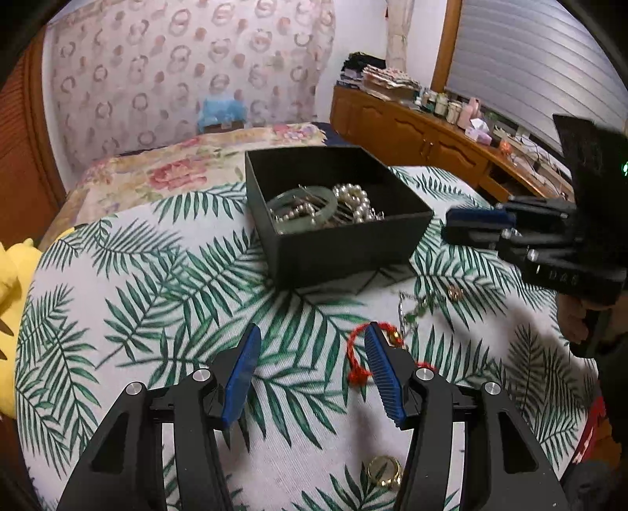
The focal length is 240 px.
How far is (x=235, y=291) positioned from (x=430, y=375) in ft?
0.468

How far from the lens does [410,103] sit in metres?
1.299

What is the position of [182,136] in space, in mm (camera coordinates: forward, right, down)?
(1508, -1043, -1041)

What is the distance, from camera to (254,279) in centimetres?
18.2

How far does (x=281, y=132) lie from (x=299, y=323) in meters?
1.290

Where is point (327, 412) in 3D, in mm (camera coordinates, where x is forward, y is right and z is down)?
(125, 9, 86)

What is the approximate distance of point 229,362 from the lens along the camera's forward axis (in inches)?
3.40

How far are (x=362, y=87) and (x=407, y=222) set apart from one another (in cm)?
193.7

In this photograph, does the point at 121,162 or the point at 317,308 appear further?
the point at 121,162

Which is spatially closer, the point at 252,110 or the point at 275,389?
the point at 275,389

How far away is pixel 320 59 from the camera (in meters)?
1.449

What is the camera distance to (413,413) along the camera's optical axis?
0.061 metres

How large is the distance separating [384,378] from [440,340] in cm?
10.9

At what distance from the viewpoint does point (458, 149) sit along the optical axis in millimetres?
1015

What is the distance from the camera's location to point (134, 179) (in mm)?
793

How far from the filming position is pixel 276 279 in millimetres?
164

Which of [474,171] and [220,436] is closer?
[220,436]

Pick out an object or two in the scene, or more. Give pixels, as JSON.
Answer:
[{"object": "red cord bracelet", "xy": [355, 354]}, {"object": "pale green bangle", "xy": [303, 193]}]
